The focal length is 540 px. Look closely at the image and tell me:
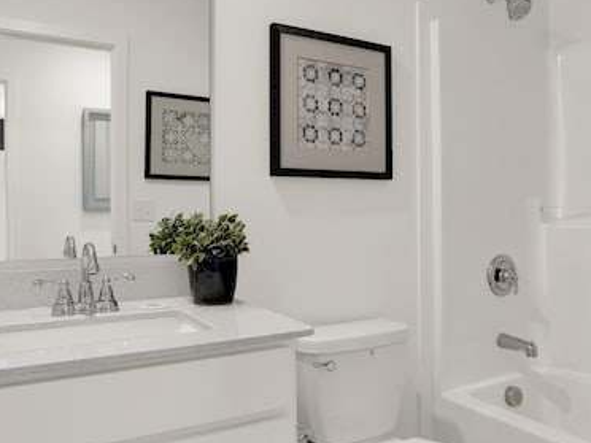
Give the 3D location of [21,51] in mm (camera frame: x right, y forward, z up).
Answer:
(-749, 1456, 466)

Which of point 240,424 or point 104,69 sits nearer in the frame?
point 240,424

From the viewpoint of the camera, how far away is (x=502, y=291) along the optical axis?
8.02 ft

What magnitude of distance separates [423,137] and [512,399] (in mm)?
1192

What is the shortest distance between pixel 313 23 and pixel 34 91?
37.9 inches

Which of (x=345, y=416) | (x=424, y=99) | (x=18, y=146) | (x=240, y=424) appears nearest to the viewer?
(x=240, y=424)

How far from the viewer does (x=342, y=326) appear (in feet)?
6.20

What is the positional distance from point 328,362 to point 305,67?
99 cm

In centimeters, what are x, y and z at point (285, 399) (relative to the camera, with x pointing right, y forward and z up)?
(-2, 129, -41)

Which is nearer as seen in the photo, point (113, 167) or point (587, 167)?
point (113, 167)

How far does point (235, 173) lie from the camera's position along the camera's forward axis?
1.77 metres

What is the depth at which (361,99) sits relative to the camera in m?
2.02

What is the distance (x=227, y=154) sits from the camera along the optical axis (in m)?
1.75

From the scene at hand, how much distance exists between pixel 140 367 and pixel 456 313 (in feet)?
5.06

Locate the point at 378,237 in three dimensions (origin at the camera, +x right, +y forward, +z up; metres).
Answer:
(0.32, 2.11, -0.06)

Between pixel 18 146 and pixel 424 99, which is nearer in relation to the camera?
pixel 18 146

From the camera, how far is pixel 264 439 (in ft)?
4.15

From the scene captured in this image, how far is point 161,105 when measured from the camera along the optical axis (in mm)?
1656

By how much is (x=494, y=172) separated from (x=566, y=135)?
0.48 meters

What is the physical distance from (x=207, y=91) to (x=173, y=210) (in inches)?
15.4

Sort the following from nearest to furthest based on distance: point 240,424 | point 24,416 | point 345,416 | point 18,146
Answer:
point 24,416 → point 240,424 → point 18,146 → point 345,416

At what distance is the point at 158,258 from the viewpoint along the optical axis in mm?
1676

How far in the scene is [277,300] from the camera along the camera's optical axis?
1.87 m
